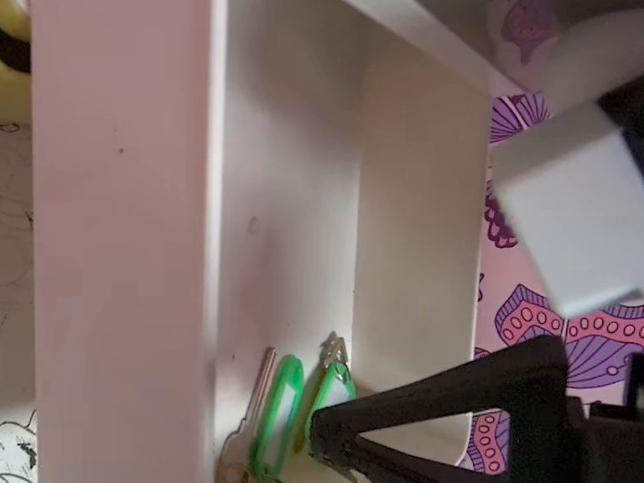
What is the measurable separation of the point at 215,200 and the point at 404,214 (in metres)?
0.197

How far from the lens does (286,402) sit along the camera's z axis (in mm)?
220

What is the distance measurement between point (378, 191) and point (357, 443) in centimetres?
11.5

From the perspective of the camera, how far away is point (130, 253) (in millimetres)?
93

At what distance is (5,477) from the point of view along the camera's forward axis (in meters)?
0.190

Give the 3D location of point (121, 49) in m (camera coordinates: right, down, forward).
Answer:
(-0.033, -0.030, 0.089)

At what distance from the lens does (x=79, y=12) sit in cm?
9.4

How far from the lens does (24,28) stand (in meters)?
0.119

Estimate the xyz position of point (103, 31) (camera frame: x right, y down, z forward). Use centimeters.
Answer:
(-3.7, -3.4, 9.1)

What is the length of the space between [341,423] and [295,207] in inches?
3.10

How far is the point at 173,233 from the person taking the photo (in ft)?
0.288

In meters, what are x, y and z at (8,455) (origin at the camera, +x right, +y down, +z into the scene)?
(-0.117, 0.077, 0.191)

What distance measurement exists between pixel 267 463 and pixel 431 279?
0.110m

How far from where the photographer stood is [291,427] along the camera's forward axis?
226mm

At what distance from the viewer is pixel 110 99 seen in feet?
0.299

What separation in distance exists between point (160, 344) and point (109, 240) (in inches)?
0.79

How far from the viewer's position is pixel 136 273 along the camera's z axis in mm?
93
